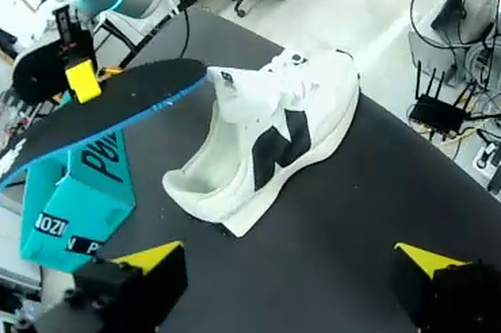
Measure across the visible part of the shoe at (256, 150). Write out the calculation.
True size ~ 23.3 cm
Opposite edges: (226, 225), (297, 54)
Size in the image = sqrt((297 - 226)**2 + (225 - 54)**2) = 185 px
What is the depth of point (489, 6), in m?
0.84
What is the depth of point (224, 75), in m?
0.28
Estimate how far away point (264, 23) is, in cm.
200.3
